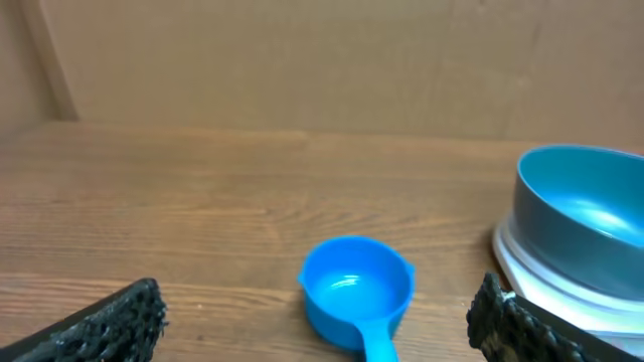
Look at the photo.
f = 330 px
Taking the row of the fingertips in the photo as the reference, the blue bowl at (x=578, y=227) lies above it.
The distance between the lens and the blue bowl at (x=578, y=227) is 23.5cm.
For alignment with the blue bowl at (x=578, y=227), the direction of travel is right.
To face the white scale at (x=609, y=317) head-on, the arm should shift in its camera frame down.
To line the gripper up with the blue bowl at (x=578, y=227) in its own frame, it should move 18.6cm right and 6.1cm down.
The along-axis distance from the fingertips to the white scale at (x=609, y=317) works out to 11.3cm.
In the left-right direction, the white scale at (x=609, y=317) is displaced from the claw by 22.7cm right.
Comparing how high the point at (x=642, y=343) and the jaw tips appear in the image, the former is lower.
